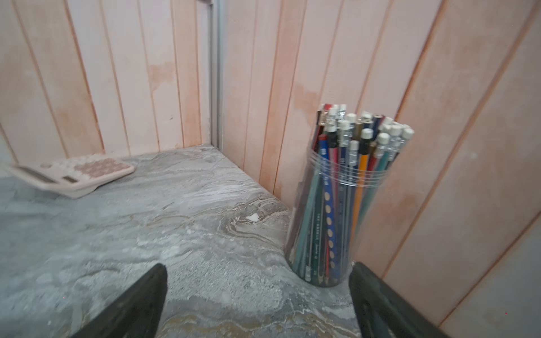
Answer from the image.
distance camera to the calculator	0.332 metres
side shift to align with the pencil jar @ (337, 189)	right 0.069 metres
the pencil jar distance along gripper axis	0.089 metres
